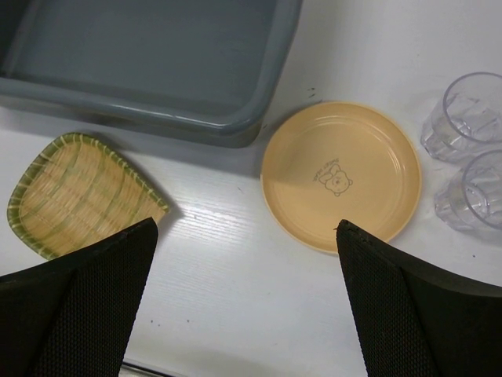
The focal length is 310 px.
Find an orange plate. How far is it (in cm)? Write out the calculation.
Pixel: (340, 161)
Endpoints: (263, 192), (416, 158)
Span in pixels = sqrt((416 - 263)**2 + (192 - 158)**2) = 157 px
True span ~ 19.8 cm
Depth = focal length * true span / span in pixels = 310 * 19.8 / 157 = 39.1 cm
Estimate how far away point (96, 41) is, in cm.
50.4
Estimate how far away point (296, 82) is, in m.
0.450
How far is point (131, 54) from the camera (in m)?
0.490
